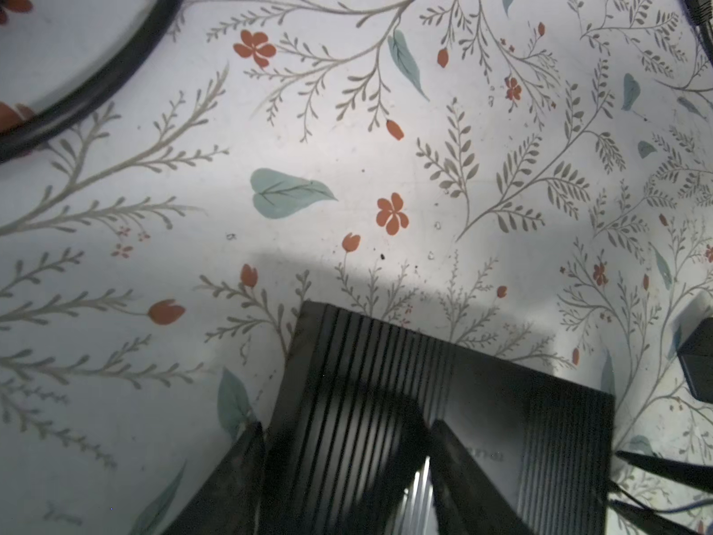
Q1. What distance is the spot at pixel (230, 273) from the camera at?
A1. 10.4 centimeters.

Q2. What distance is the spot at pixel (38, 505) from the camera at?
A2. 7.9 centimeters.

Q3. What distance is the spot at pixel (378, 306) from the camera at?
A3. 12.5 centimeters.

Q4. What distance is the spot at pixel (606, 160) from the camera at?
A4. 19.9 centimeters.

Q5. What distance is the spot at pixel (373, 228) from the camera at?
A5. 12.8 centimeters.

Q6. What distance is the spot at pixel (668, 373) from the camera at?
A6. 20.3 centimeters.

